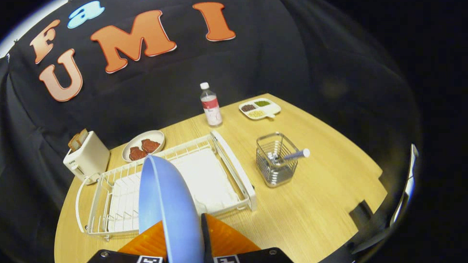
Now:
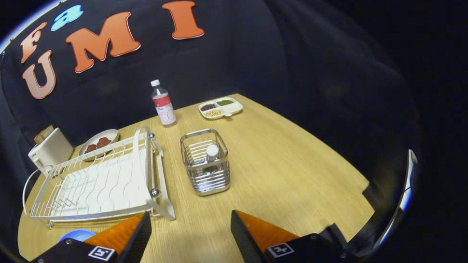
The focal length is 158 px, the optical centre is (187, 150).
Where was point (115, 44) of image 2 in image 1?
[149, 43]
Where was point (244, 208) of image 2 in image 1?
[305, 193]
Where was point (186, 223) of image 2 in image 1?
[266, 211]
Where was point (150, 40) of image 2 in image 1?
[184, 41]
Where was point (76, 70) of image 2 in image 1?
[108, 70]
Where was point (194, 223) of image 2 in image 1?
[273, 210]
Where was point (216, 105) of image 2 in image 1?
[255, 105]
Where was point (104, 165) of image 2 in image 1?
hidden
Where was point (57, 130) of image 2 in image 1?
[92, 133]
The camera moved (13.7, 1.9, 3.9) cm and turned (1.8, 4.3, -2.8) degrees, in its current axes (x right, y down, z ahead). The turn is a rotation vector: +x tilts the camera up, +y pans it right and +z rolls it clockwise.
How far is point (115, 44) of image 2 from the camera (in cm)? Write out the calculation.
Match in image 1: (149, 43)
Lens distortion: too large to triangulate
Depth ≈ 49.0 cm
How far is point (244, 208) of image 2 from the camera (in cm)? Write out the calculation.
Match in image 1: (305, 193)
Lens distortion: too large to triangulate
Depth ≈ 23.6 cm
